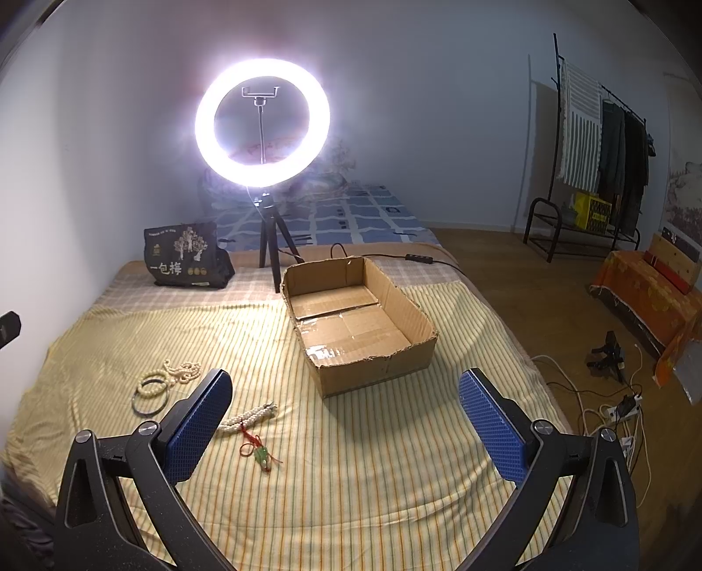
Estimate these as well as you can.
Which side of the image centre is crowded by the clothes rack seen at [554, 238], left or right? Right.
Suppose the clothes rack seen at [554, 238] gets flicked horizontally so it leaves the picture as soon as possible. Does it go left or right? Right.
